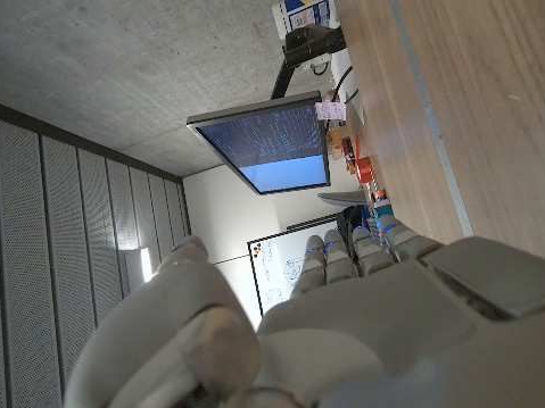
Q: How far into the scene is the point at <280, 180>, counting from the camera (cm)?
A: 112.2 centimetres.
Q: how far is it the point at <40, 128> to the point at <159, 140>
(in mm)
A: 713 millimetres.
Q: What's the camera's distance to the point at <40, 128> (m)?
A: 1.774 metres.
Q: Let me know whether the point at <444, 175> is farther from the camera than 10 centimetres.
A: Yes.
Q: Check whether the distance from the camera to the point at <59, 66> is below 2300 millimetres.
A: Yes.
